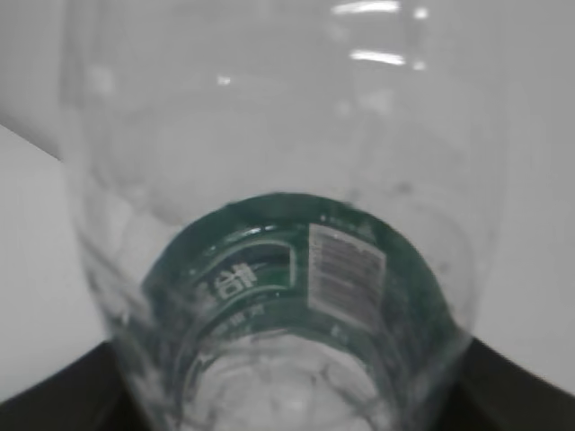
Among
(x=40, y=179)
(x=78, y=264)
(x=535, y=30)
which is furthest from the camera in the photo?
(x=40, y=179)

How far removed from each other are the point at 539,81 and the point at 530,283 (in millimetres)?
169

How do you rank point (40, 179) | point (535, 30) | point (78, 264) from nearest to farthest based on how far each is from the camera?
1. point (535, 30)
2. point (78, 264)
3. point (40, 179)

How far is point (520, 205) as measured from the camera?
0.376 metres

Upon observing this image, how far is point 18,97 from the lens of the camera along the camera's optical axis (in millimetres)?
618

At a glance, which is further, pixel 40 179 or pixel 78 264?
pixel 40 179

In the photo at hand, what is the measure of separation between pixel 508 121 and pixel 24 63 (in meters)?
0.592

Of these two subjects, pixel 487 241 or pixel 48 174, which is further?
pixel 48 174

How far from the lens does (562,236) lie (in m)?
0.365

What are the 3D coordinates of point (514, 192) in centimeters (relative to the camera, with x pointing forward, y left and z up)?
(37.7, -19.1, 0.6)

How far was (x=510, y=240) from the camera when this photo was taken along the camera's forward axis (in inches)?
15.16

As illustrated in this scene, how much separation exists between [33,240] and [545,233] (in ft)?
1.622

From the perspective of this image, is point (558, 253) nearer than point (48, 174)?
Yes

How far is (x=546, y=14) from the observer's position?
0.331 m

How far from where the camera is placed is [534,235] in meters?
0.376

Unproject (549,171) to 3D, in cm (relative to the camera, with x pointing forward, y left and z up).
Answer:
(36.1, -21.1, 2.2)

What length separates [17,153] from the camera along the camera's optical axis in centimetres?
65.2

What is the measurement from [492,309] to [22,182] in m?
0.574

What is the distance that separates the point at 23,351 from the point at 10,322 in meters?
0.037

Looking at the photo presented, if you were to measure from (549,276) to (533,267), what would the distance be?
0.045 feet

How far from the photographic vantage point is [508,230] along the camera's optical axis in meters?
0.385

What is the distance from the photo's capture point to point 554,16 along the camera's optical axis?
0.329 meters

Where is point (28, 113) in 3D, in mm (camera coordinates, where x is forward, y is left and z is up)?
(625, 367, 120)
